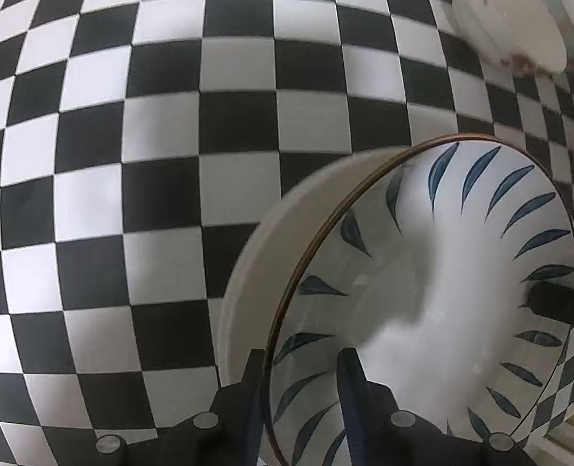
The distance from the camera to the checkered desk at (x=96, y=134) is 0.195 metres.
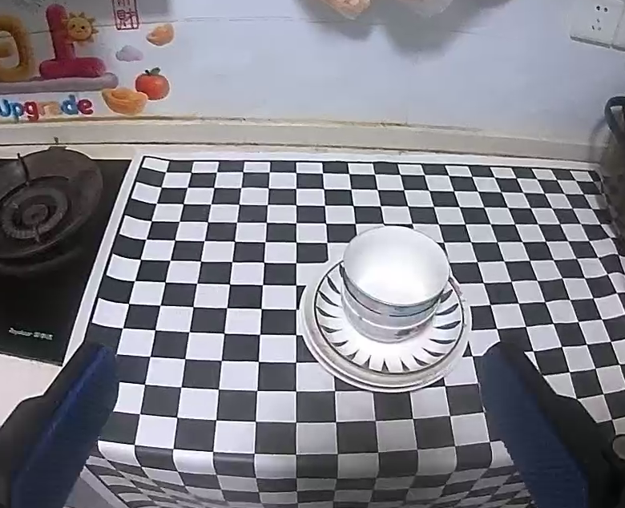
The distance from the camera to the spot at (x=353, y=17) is 0.691 metres.
